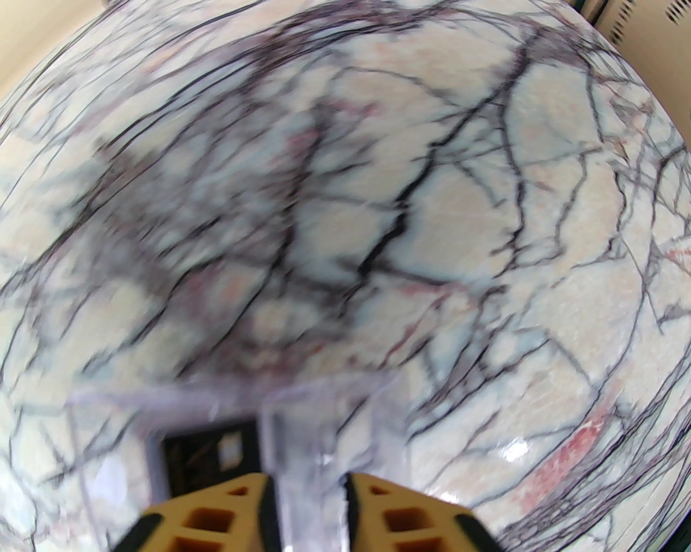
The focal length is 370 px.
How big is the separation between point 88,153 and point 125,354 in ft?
0.425

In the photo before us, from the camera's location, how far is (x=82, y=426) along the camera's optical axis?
0.508 feet

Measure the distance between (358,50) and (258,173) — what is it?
0.101 m

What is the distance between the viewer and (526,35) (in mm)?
180

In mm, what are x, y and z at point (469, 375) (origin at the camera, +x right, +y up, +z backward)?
(70, -43, -146)

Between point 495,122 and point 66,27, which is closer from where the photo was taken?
point 495,122

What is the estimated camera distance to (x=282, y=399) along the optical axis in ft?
0.496

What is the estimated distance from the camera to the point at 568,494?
12.7 cm

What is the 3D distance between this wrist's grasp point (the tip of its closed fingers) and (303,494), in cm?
7.1

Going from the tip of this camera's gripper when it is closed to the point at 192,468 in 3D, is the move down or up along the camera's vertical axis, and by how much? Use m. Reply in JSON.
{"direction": "down", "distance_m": 0.041}

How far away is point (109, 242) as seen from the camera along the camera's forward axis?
17.2 centimetres

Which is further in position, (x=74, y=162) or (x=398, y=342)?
(x=74, y=162)

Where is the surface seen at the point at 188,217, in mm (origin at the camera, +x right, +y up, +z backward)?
(-60, 30, -170)

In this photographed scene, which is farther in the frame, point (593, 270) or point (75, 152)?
point (75, 152)

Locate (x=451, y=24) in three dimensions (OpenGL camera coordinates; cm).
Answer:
(9.5, 17.3, -18.4)

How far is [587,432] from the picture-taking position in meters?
0.133

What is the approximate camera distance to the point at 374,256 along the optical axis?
159mm

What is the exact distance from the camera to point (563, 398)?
5.45 inches

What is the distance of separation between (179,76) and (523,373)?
255 mm

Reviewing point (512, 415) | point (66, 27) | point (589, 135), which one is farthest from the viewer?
point (66, 27)

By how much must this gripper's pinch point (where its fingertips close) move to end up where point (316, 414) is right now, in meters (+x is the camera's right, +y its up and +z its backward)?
(0.000, -0.009, -0.059)

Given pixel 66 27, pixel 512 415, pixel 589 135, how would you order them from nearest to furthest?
pixel 512 415, pixel 589 135, pixel 66 27

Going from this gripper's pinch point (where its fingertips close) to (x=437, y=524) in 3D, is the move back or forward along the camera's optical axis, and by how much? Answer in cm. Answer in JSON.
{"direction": "back", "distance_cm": 3.3}

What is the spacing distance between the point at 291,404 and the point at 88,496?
14.0 cm

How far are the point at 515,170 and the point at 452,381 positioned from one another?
113 mm

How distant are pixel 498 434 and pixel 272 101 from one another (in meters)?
0.204

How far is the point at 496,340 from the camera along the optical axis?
14.8 cm
